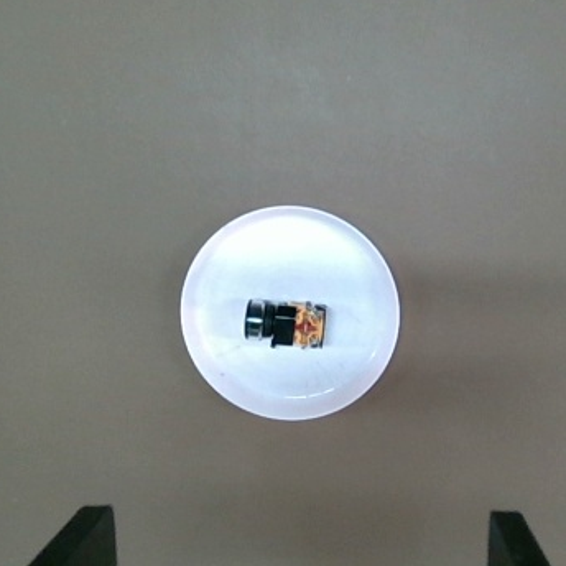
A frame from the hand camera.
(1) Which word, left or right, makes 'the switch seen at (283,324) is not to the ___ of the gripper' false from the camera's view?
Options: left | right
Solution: left
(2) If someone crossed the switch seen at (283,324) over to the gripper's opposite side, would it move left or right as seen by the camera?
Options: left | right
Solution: right
